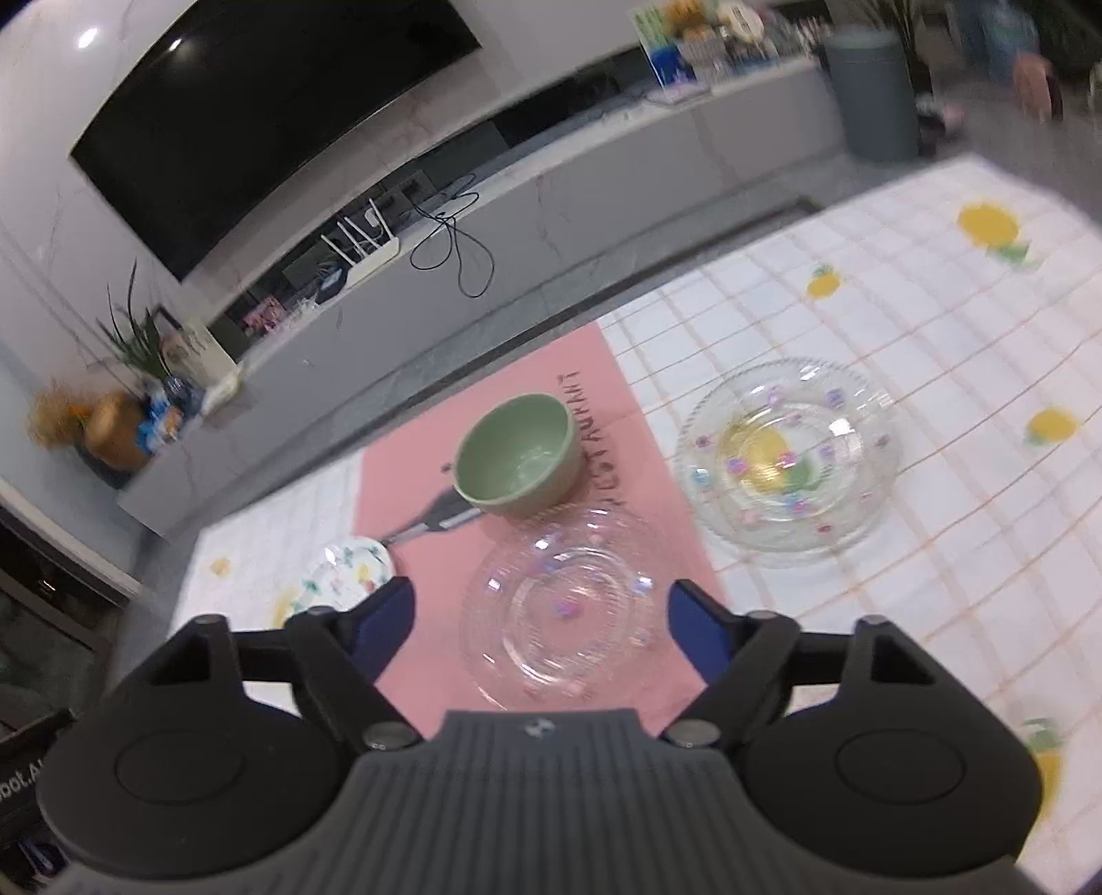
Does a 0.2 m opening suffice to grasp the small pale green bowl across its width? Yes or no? Yes
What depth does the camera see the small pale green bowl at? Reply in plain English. The z-distance from the camera to the small pale green bowl is 0.395 m.
